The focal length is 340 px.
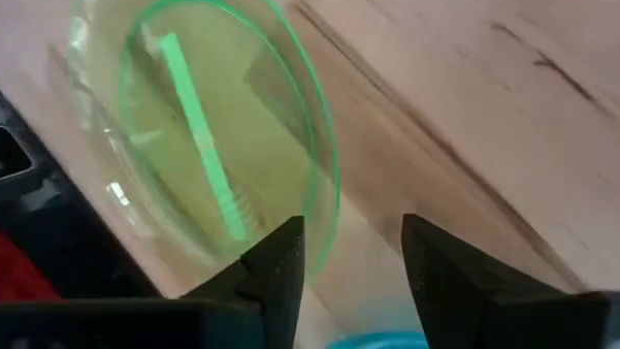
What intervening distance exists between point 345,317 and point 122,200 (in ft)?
0.55

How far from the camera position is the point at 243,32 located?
0.13 metres

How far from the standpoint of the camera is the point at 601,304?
36 millimetres

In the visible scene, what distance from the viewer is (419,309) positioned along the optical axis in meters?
0.09

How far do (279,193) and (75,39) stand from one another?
0.15m

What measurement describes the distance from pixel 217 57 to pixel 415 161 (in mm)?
90

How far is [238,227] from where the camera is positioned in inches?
6.71

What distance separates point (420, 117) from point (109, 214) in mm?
231

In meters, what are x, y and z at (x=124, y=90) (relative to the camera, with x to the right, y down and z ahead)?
(-0.099, -0.045, 0.180)

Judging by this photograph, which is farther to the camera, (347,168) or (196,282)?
(196,282)

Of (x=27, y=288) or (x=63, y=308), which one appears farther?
(x=27, y=288)

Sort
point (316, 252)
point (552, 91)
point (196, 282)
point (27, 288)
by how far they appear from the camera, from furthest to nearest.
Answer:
point (27, 288) → point (196, 282) → point (316, 252) → point (552, 91)

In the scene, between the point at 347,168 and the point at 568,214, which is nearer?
the point at 568,214

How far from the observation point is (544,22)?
79 millimetres

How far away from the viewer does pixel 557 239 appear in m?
0.09

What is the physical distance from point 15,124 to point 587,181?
0.35 meters

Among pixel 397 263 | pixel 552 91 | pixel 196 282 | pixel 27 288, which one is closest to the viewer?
pixel 552 91

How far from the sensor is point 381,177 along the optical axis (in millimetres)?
118

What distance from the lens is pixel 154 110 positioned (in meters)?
0.17

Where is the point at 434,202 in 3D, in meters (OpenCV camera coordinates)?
(0.042, 0.010, 0.111)

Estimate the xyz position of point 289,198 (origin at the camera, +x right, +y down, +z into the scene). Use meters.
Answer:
(-0.009, 0.010, 0.145)

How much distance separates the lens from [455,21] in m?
0.09

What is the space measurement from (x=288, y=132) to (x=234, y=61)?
0.04 meters
